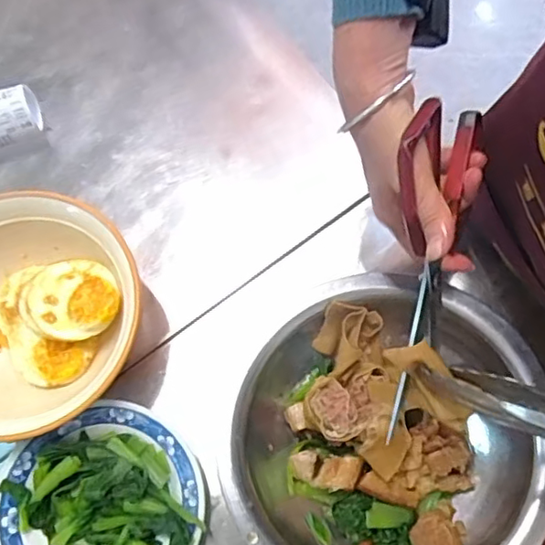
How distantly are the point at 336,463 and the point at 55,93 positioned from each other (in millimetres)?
489

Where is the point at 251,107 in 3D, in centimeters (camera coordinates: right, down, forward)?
(-2.1, -17.0, 64.6)

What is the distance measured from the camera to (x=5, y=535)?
470 mm

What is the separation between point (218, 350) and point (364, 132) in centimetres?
33.2

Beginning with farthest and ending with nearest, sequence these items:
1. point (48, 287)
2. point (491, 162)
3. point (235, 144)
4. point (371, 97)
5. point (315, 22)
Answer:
point (315, 22) > point (235, 144) > point (48, 287) > point (491, 162) > point (371, 97)

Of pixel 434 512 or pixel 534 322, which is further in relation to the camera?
pixel 534 322

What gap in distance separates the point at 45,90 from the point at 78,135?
0.066m

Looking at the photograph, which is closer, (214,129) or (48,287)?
(48,287)

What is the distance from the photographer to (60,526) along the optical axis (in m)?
0.476

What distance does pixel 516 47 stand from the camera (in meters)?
1.483

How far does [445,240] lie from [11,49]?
0.546 meters

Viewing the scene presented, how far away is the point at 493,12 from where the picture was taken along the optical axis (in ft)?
5.173

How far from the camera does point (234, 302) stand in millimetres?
658

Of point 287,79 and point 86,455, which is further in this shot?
point 287,79

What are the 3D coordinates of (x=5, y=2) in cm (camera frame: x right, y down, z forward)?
(-29.5, -29.7, 70.7)

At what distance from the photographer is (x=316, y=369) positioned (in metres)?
0.526

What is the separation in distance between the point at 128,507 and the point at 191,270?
0.844 feet

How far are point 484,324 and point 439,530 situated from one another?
17.2 cm

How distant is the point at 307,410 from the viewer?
478mm

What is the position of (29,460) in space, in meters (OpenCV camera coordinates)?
(-0.200, 0.156, 0.489)

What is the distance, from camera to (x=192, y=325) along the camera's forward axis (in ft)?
2.111

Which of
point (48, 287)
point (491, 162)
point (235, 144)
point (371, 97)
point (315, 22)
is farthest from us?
point (315, 22)

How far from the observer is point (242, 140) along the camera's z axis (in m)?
0.638
